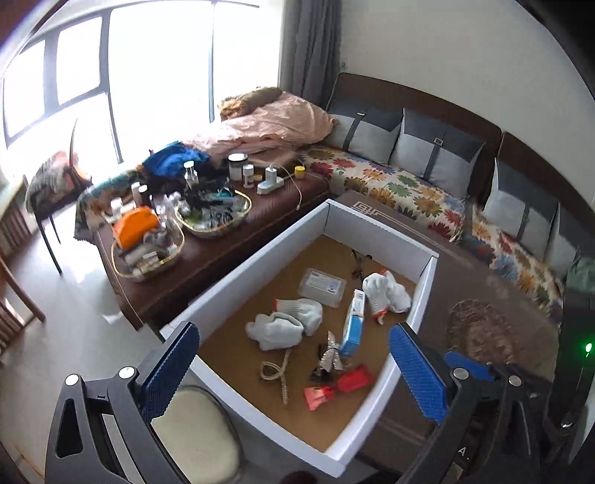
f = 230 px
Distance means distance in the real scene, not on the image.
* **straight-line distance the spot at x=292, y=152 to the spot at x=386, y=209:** 23.4 in
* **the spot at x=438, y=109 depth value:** 41.3 in
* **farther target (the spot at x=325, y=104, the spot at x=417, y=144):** the spot at x=325, y=104
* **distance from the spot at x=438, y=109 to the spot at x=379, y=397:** 65.7 in
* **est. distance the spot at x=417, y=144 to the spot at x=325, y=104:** 32.4 in
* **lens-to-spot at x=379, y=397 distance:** 9.8 in
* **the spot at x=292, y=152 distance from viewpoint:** 43.2 in
